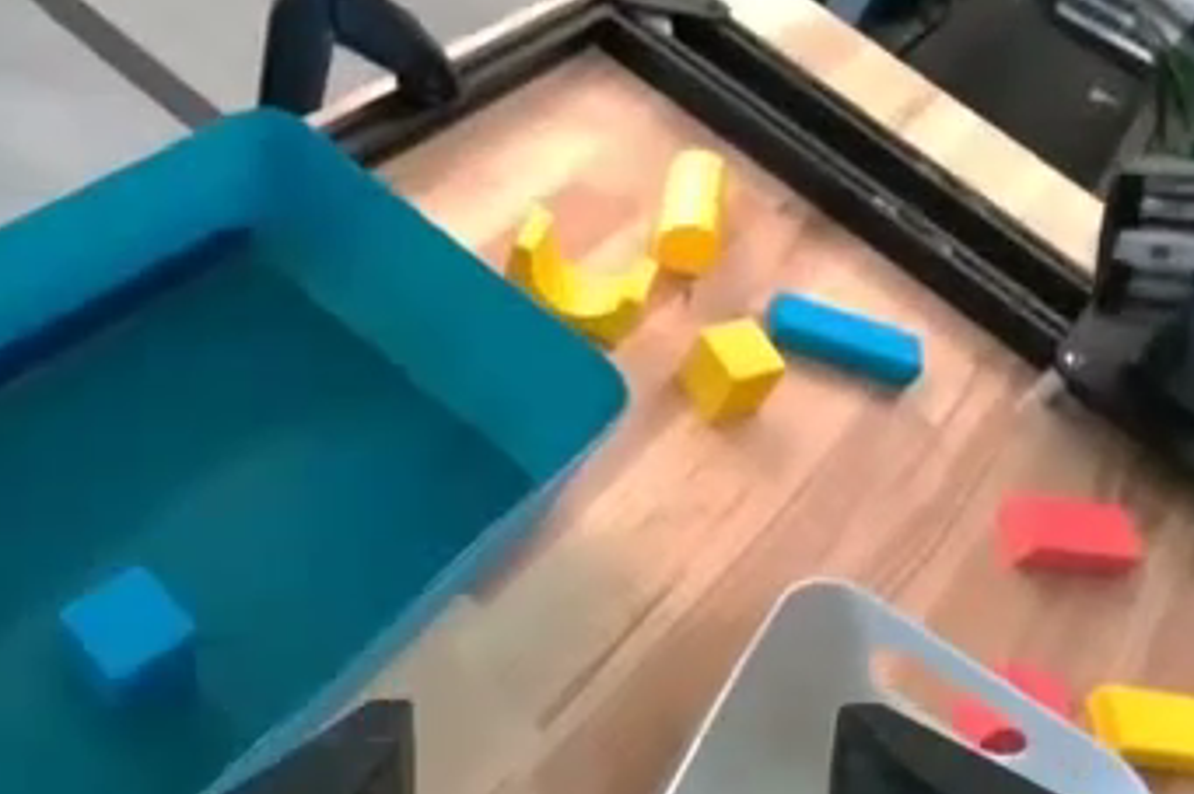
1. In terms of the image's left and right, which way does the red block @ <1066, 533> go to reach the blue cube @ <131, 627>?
left
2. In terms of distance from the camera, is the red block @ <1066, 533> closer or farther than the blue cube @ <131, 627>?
farther
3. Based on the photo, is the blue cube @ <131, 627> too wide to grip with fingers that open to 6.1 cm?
No
